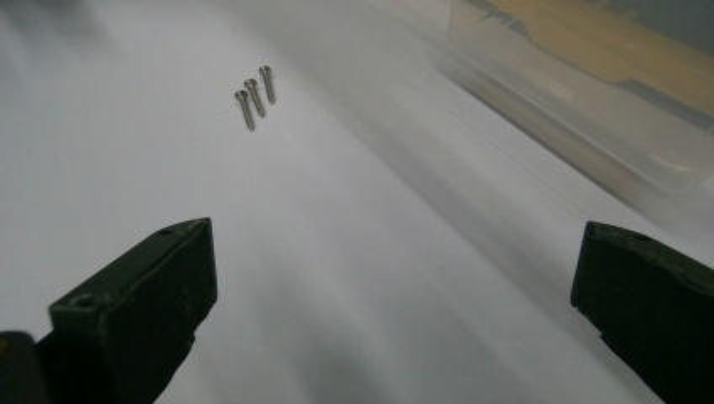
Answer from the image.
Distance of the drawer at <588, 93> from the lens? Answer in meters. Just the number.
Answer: 0.189
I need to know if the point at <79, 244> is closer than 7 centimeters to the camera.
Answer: No.
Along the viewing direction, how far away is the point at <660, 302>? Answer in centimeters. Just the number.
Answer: 6.7
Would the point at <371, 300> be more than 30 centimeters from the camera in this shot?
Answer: No.
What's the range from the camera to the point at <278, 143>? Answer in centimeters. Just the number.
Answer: 17.4
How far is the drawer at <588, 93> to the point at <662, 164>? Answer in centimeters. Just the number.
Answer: 5.0
